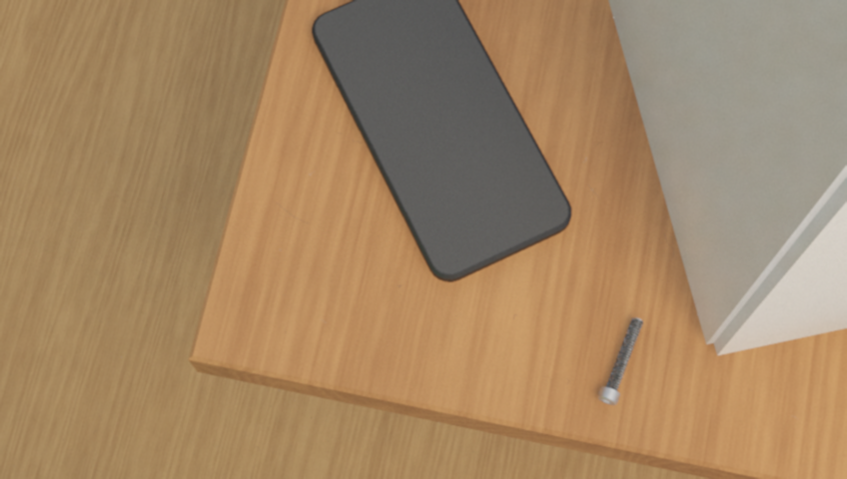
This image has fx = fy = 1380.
**what is distance of the bolt at 620,363 to the camera
[metres]**
I'd say 0.624 metres.

**Is it the phone at 441,132 or point 788,180 that's closer to the camera?**
Point 788,180 is closer to the camera.

**dist point 35,81 to point 694,455 in metres?**
About 1.007 metres, straight-line.

